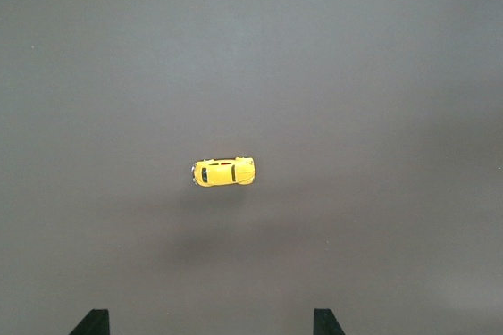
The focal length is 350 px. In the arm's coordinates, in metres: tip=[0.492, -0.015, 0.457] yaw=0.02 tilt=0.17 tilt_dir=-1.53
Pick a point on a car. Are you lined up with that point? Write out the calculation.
Car: pixel (223, 171)
Where the gripper would land: (226, 151)
Error right in the image ≈ -0.006 m
Error up in the image ≈ -0.027 m
Image right, in the arm's axes = (cos(yaw), sin(yaw)) = (cos(0.02), sin(0.02)) = (1.000, 0.020)
Image up, in the arm's axes = (-sin(yaw), cos(yaw)) = (-0.020, 1.000)
Move = error right × image right + error up × image up = -0.006 × (1.000, 0.020) + (-0.027) × (-0.020, 1.000) = (-0.005, -0.027) m
New position = tip + move = (0.492, -0.015) + (-0.005, -0.027) = (0.487, -0.042) m
Distance to move = √((-0.005)² + (-0.027)²) = 0.027 m
Lined up (within 0.02 m)? 0.027 ≥ 0.02, so no
